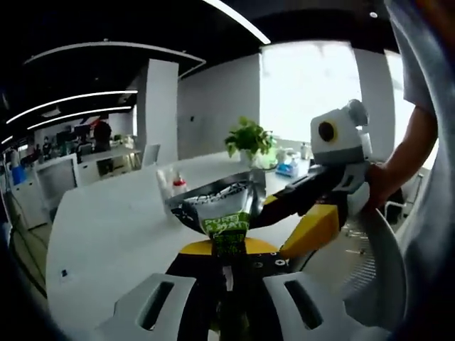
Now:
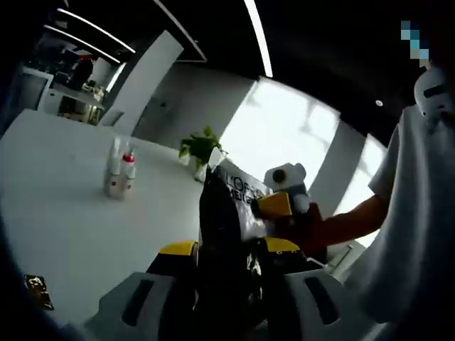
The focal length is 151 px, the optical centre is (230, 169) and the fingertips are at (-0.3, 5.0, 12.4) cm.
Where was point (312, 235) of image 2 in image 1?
[383, 185]
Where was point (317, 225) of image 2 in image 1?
[384, 172]
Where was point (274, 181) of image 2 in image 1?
[323, 140]
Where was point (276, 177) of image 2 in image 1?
[324, 133]
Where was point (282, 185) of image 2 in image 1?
[334, 144]
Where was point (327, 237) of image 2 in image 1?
[396, 180]
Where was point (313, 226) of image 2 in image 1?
[381, 175]
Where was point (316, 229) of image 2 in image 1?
[384, 177]
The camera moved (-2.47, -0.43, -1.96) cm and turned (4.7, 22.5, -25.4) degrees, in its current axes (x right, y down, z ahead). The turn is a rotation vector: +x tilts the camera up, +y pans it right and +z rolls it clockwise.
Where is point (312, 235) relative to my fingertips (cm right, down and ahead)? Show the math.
In image 1: (383, 185)
Lens distortion: too large to triangulate
Estimated depth: about 21.3 cm
Right of the camera: about 14.1 cm
Down from the camera: about 11.2 cm
Offset = (right, down, depth) - fingertips = (14.1, 11.2, 21.3) - (-0.3, 5.0, 12.4) = (14.4, 6.2, 8.9) cm
Between the fingers? no
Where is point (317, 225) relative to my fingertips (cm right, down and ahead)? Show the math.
In image 1: (384, 172)
Lens distortion: too large to triangulate
Estimated depth: about 21.7 cm
Right of the camera: about 15.1 cm
Down from the camera: about 9.6 cm
Offset = (right, down, depth) - fingertips = (15.1, 9.6, 21.7) - (-0.3, 5.0, 12.4) = (15.4, 4.6, 9.3) cm
Between the fingers? no
